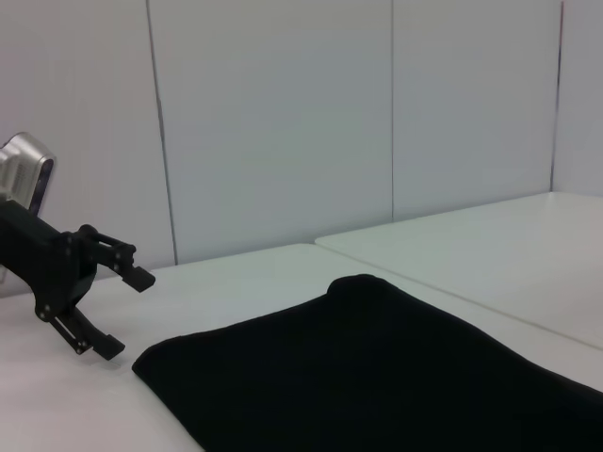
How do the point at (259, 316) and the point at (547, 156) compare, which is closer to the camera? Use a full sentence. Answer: From the camera's viewpoint, the closer of the point at (259, 316) and the point at (547, 156) is the point at (259, 316).
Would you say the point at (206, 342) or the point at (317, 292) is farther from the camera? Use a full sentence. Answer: Between the point at (206, 342) and the point at (317, 292), the more distant from the lens is the point at (317, 292).
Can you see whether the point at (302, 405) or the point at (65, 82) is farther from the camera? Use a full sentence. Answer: In this photo, of the point at (302, 405) and the point at (65, 82), the more distant one is the point at (65, 82).
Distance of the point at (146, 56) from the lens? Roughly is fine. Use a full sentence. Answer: In this image, the depth of the point at (146, 56) is roughly 752 mm.
